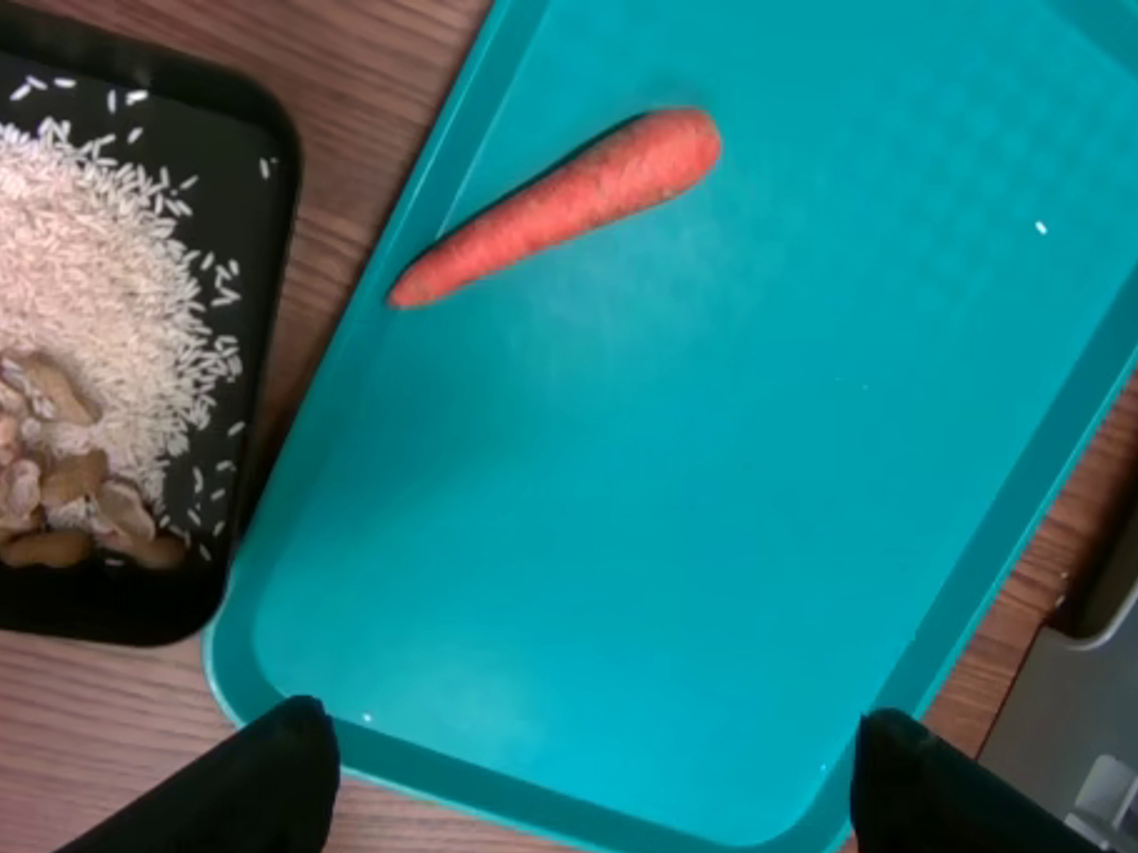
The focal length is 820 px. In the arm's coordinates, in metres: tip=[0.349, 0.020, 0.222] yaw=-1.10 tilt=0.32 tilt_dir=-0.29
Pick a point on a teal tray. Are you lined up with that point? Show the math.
Teal tray: pixel (671, 474)
Spot straight below the gripper: (465, 409)
Gap right in the picture ~ 0.083 m
Gap up in the picture ~ -0.030 m
Picture right, in the arm's axes = (cos(yaw), sin(yaw)) = (cos(-1.10), sin(-1.10)) = (0.454, -0.891)
Picture up, in the arm's axes = (-sin(yaw), cos(yaw)) = (0.891, 0.454)
Move = gap right * picture right + gap up * picture up = 0.083 * (0.454, -0.891) + (-0.030) * (0.891, 0.454) = (0.011, -0.088) m
Goal = tip + move = (0.349, 0.020) + (0.011, -0.088) = (0.360, -0.068) m
Distance to move = sqrt(0.011**2 + (-0.088)**2) = 0.089 m
Lined up (within 0.02 m)? 0.089 >= 0.02, so no
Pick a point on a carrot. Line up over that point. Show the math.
Carrot: pixel (654, 158)
Spot straight below the gripper: (465, 409)
Gap right in the picture ~ 0.063 m
Gap up in the picture ~ 0.089 m
Picture right, in the arm's axes = (cos(yaw), sin(yaw)) = (cos(-1.10), sin(-1.10)) = (0.454, -0.891)
Picture up, in the arm's axes = (-sin(yaw), cos(yaw)) = (0.891, 0.454)
Move = gap right * picture right + gap up * picture up = 0.063 * (0.454, -0.891) + 0.089 * (0.891, 0.454) = (0.108, -0.016) m
Goal = tip + move = (0.349, 0.020) + (0.108, -0.016) = (0.457, 0.004) m
Distance to move = sqrt(0.108**2 + (-0.016)**2) = 0.109 m
Lined up to begin with (within 0.02 m)? 0.109 >= 0.02, so no
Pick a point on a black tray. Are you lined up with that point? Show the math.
Black tray: pixel (213, 121)
Spot straight below the gripper: (465, 409)
Gap right in the picture ~ -0.080 m
Gap up in the picture ~ 0.100 m
Picture right, in the arm's axes = (cos(yaw), sin(yaw)) = (cos(-1.10), sin(-1.10)) = (0.454, -0.891)
Picture up, in the arm's axes = (-sin(yaw), cos(yaw)) = (0.891, 0.454)
Move = gap right * picture right + gap up * picture up = -0.080 * (0.454, -0.891) + 0.100 * (0.891, 0.454) = (0.053, 0.117) m
Goal = tip + move = (0.349, 0.020) + (0.053, 0.117) = (0.402, 0.137) m
Distance to move = sqrt(0.053**2 + 0.117**2) = 0.128 m
Lined up (within 0.02 m)? 0.128 >= 0.02, so no
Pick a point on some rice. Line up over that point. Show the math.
Rice: pixel (53, 258)
Spot straight below the gripper: (465, 409)
Gap right in the picture ~ -0.131 m
Gap up in the picture ~ 0.055 m
Picture right, in the arm's axes = (cos(yaw), sin(yaw)) = (cos(-1.10), sin(-1.10)) = (0.454, -0.891)
Picture up, in the arm's axes = (-sin(yaw), cos(yaw)) = (0.891, 0.454)
Move = gap right * picture right + gap up * picture up = -0.131 * (0.454, -0.891) + 0.055 * (0.891, 0.454) = (-0.010, 0.142) m
Goal = tip + move = (0.349, 0.020) + (-0.010, 0.142) = (0.339, 0.162) m
Distance to move = sqrt((-0.010)**2 + 0.142**2) = 0.142 m
Lined up to begin with (within 0.02 m)? 0.142 >= 0.02, so no
